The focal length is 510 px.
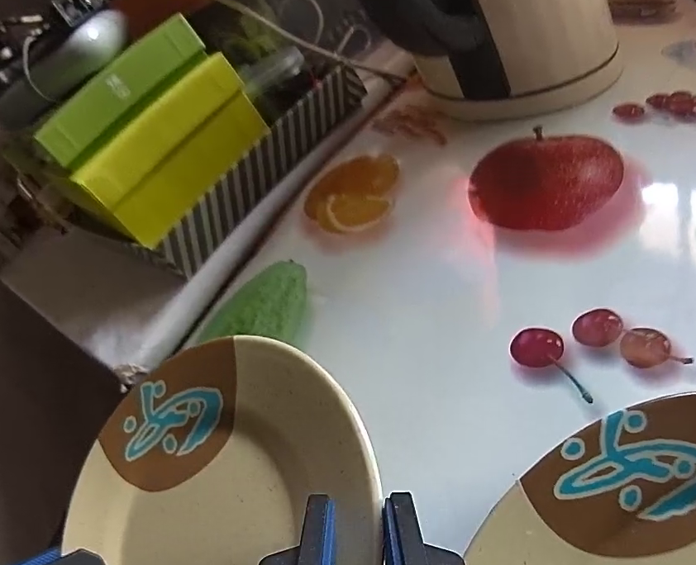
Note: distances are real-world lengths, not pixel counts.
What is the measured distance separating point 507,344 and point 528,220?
0.071 m

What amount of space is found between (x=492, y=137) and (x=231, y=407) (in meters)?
0.220

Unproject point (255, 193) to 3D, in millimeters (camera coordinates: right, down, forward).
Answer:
(-68, -68, 372)

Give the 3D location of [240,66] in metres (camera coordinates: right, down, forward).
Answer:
(-0.100, -0.208, 0.445)

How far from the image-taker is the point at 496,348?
0.629 feet

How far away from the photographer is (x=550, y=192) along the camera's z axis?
9.29 inches

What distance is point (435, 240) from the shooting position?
250 mm

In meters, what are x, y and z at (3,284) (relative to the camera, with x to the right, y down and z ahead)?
(-0.658, -0.027, 0.818)

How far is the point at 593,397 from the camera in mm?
159

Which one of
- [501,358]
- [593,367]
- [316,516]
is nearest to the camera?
[316,516]

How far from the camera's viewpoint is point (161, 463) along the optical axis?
0.570 ft

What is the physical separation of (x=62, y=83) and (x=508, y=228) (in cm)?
36.3

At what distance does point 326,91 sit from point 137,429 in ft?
1.003

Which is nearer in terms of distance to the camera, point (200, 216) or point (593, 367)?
point (593, 367)

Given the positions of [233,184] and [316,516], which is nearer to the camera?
[316,516]

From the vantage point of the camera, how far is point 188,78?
35.7 centimetres

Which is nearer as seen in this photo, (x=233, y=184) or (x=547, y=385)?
(x=547, y=385)

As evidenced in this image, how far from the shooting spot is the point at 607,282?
18.7 cm

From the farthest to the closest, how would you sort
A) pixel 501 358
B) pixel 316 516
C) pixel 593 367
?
pixel 501 358
pixel 593 367
pixel 316 516

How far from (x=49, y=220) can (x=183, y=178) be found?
0.472 m

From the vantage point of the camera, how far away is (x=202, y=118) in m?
0.369

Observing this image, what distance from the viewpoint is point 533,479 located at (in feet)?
0.431

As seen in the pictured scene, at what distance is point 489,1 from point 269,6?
248mm
